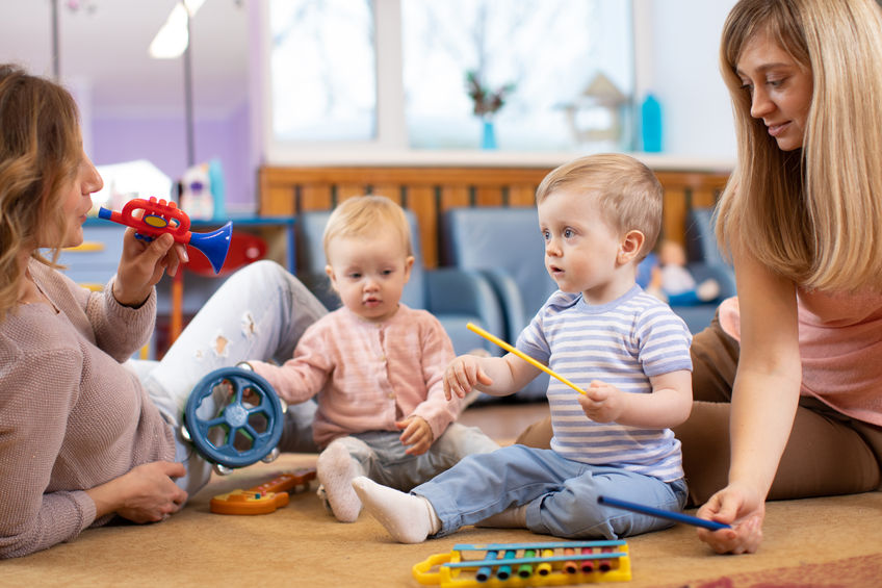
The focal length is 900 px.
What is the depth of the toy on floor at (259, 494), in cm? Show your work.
Edges: (210, 511), (316, 476)
Physical span ~ 17.1 cm
Span in the image = sqrt((316 - 210)**2 + (511 - 476)**2) = 112 px
Depth = focal length * physical span / span in the image = 900 * 17.1 / 112 = 137.4 cm
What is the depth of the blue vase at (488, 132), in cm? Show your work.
Edges: (488, 119), (488, 149)
Physical span ~ 12.9 cm
Span in the image = 149 - 119 = 30 px
Depth = focal length * physical span / span in the image = 900 * 12.9 / 30 = 387.0 cm
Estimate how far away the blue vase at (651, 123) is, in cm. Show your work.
Edges: (650, 93), (652, 152)
Physical span ~ 26.3 cm
Span in the image = sqrt((652 - 650)**2 + (152 - 93)**2) = 59 px
Depth = focal length * physical span / span in the image = 900 * 26.3 / 59 = 401.2 cm
